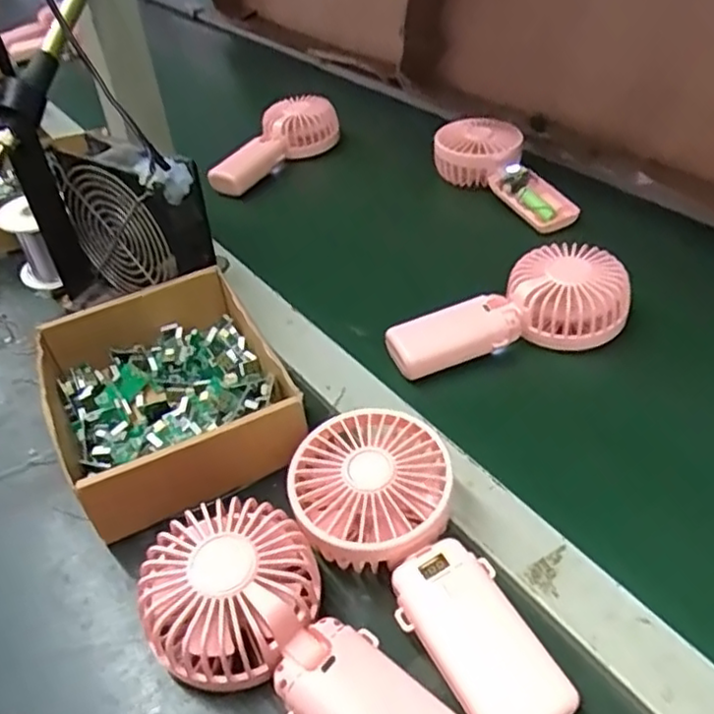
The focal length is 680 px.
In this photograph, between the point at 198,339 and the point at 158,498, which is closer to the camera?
the point at 158,498

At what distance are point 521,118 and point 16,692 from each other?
70.5 cm

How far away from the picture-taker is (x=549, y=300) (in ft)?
1.59

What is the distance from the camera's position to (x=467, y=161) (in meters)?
0.67

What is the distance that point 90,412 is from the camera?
0.45 m

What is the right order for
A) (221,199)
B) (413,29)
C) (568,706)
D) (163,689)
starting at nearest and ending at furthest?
(568,706) < (163,689) < (221,199) < (413,29)

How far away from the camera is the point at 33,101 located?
45.9cm

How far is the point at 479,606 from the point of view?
32.0cm

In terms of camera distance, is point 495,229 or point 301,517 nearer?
point 301,517

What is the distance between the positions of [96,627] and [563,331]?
354 mm

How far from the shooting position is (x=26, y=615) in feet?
1.21

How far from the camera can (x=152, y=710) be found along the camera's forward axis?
0.33 m

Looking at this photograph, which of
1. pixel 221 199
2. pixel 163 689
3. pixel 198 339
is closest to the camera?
pixel 163 689

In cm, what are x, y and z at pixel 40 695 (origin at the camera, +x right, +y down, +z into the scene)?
(-15.7, 16.8, 33.8)

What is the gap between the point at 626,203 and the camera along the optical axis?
23.06 inches

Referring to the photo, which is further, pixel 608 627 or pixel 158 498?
pixel 158 498

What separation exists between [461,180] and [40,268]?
0.41 m

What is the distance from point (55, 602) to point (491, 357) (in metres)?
0.32

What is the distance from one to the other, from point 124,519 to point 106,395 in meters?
0.11

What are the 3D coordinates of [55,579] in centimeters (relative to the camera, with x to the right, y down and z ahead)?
(-17.1, 12.6, 38.5)

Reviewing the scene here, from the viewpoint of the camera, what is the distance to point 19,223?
0.60m

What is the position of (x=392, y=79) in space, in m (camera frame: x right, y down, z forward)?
(0.047, -0.365, 0.892)

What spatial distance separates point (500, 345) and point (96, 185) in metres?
0.32
